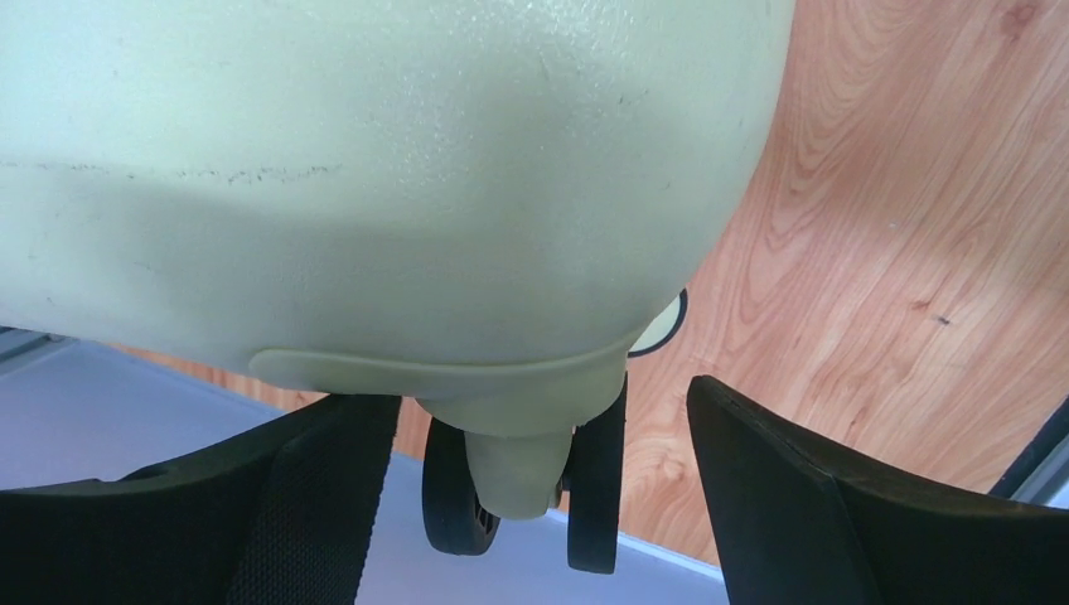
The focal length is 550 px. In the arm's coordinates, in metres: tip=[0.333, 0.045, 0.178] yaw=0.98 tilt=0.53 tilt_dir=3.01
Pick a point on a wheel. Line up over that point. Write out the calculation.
Wheel: at (450, 513)
Where the gripper would land: (541, 375)
Offset right in the image ~ -0.018 m
Offset up in the image ~ -0.032 m
Image right, in the arm's axes = (cos(yaw), sin(yaw)) = (cos(0.98), sin(0.98)) = (0.557, 0.830)
Image up, in the arm's axes = (-sin(yaw), cos(yaw)) = (-0.830, 0.557)
Move = offset right * image right + offset up * image up = -0.018 * (0.557, 0.830) + (-0.032) * (-0.830, 0.557) = (0.017, -0.033) m
New position = tip + move = (0.333, 0.045) + (0.017, -0.033) = (0.350, 0.012) m
Length of the move = sqrt(0.017**2 + (-0.033)**2) = 0.037 m
Already lined up (within 0.02 m)? 0.037 >= 0.02, so no
